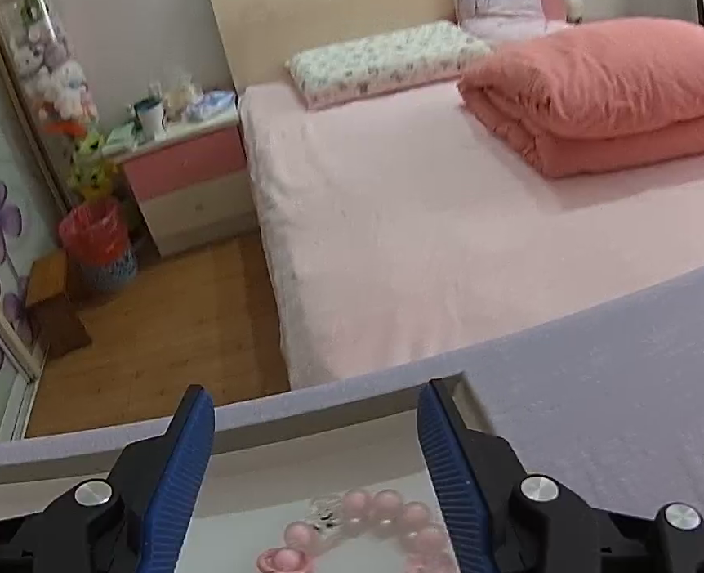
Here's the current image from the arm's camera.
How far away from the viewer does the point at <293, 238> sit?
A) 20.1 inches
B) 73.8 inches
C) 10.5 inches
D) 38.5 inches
D
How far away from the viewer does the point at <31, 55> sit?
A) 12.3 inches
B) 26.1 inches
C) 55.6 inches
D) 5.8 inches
C
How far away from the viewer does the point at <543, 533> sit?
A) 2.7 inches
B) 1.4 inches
A
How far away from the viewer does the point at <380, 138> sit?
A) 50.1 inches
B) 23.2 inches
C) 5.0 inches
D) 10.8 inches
A
